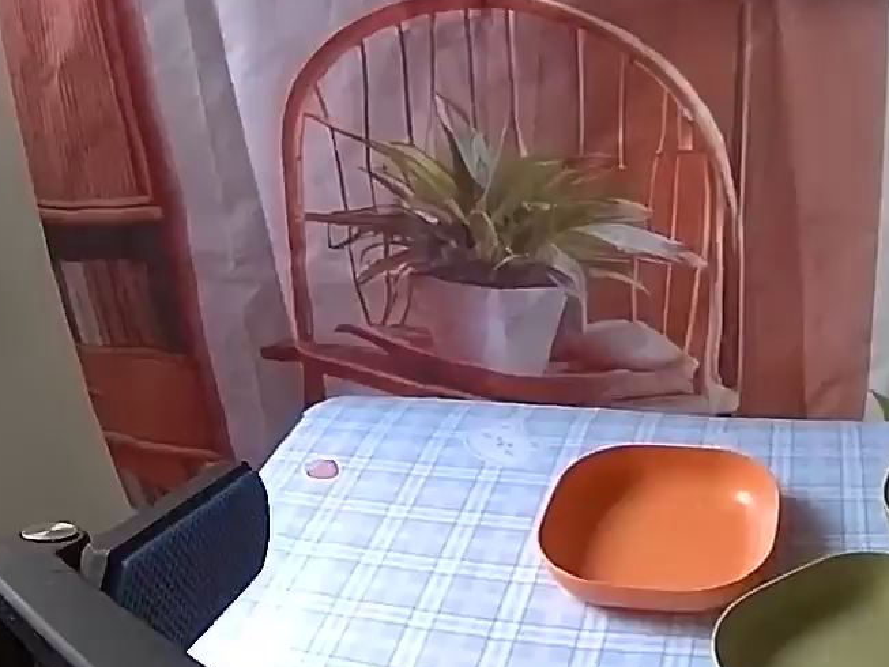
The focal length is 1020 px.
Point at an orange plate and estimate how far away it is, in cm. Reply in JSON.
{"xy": [667, 531], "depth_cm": 65.8}
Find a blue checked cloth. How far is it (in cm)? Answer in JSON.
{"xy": [403, 610], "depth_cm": 60.2}
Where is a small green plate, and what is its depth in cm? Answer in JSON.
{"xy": [850, 641], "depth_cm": 54.6}
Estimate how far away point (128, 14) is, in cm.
88.6
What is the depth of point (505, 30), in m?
0.810
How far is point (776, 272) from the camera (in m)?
0.847
